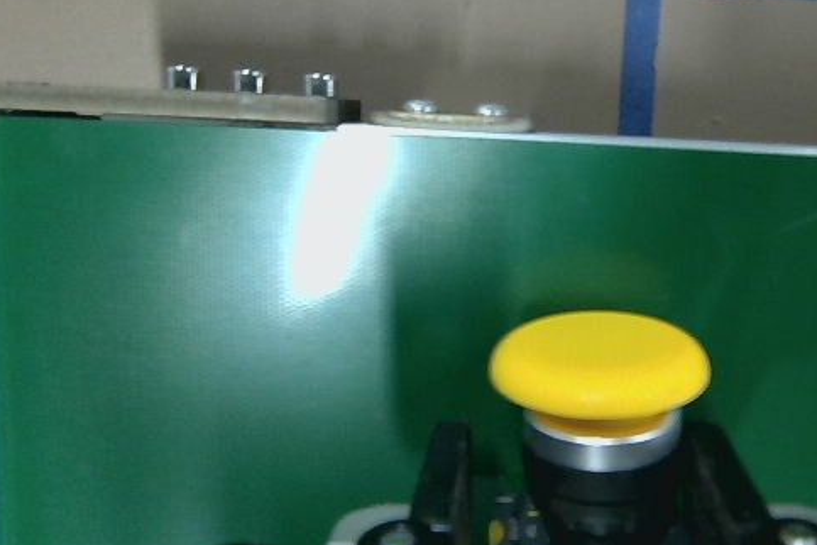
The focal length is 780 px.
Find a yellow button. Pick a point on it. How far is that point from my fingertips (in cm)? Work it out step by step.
Where the fingertips would meet: pixel (588, 465), depth ≈ 16.0 cm
Yellow button: pixel (584, 366), depth ≈ 14.3 cm
Ahead = object depth - fingertip depth = 14.3 - 16.0 = -1.7 cm
Right of the fingertips ≈ -0.2 cm
Down from the fingertips ≈ -2.4 cm
Straight-line distance = √(ahead² + right² + down²) = √((-1.7)² + (-0.2)² + (-2.4)²) = 2.9 cm
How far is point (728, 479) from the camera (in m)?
0.132
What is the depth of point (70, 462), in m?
0.168
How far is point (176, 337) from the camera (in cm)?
16.5
